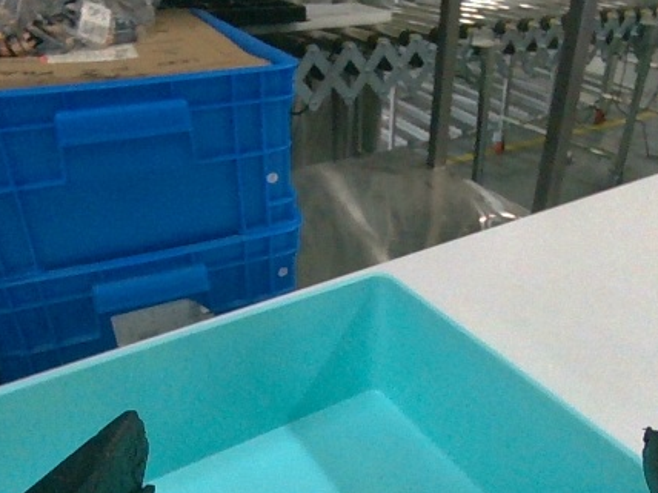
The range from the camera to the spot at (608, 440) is 0.286m.
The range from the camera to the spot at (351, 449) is 0.417m.
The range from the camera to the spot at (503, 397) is 0.348m.
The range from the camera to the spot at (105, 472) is 0.084m.
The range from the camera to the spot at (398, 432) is 0.429m.
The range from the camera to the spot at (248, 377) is 0.407m.
